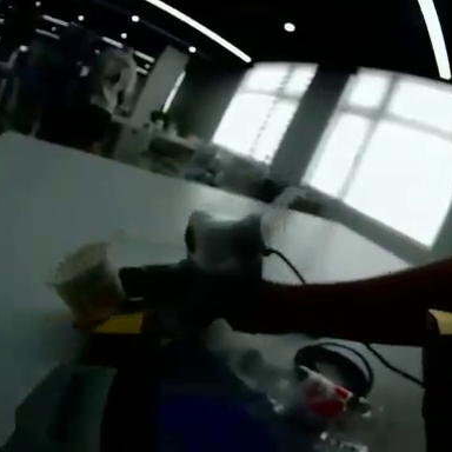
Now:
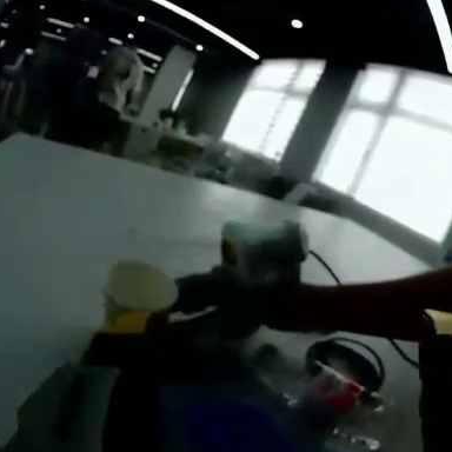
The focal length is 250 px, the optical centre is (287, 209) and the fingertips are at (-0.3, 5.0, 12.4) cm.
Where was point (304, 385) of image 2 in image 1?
[291, 390]
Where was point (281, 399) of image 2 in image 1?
[267, 404]
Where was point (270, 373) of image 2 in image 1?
[254, 378]
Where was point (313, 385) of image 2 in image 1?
[300, 390]
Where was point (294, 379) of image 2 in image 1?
[281, 384]
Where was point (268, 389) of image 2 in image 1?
[254, 393]
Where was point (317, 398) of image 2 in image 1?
[303, 403]
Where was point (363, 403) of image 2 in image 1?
[350, 408]
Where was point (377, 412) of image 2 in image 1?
[365, 418]
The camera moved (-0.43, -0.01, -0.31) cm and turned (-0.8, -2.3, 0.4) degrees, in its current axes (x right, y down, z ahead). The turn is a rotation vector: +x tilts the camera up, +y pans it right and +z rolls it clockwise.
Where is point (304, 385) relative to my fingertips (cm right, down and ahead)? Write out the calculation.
Match in image 1: (291, 390)
Lens distortion: too large to triangulate
Depth by eye ~ 23.2 cm
Right of the camera ~ 1.9 cm
Down from the camera ~ 19.9 cm
Offset = (right, down, depth) - fingertips = (1.9, 19.9, 23.2) - (-0.3, 5.0, 12.4) = (2.2, 14.9, 10.8) cm
If I closed now, would that point be between the fingertips? no
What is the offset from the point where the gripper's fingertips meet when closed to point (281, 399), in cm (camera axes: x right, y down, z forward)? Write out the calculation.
Match in image 1: (267, 404)
Lens distortion: too large to triangulate
Depth by eye ~ 20.2 cm
Right of the camera ~ -0.6 cm
Down from the camera ~ 19.5 cm
Offset = (right, down, depth) - fingertips = (-0.6, 19.5, 20.2) - (-0.3, 5.0, 12.4) = (-0.3, 14.5, 7.8) cm
If I closed now, would that point be between the fingertips? no
